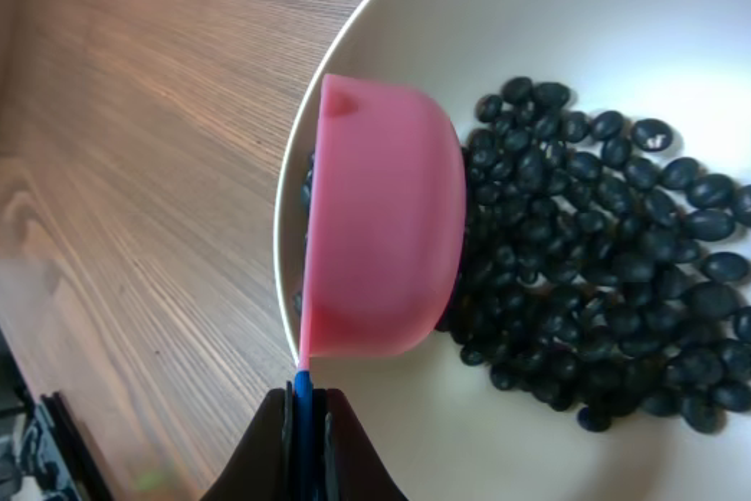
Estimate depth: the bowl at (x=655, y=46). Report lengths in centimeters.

13.3

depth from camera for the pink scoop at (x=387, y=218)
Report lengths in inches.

3.7

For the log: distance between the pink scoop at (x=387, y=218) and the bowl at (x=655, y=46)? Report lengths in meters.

0.106

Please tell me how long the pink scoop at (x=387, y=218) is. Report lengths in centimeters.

6.0

